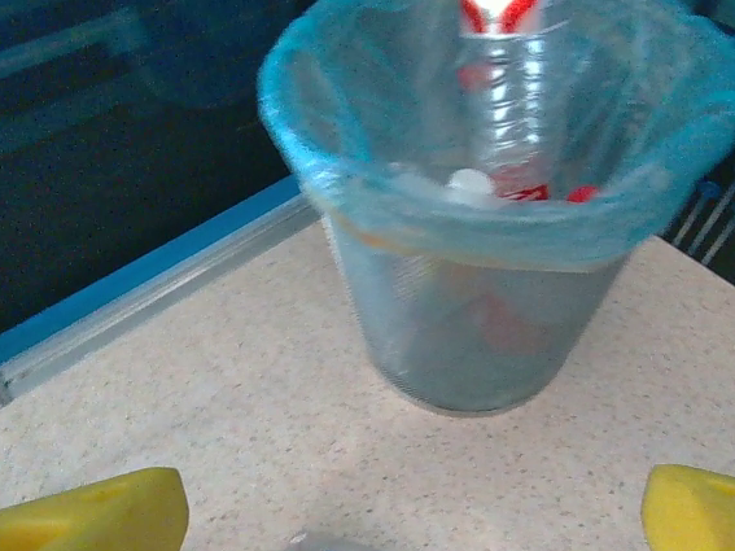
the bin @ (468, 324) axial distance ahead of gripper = 0.213 m
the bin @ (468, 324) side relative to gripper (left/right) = right
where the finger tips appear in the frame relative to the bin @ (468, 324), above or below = below
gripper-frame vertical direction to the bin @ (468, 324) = down
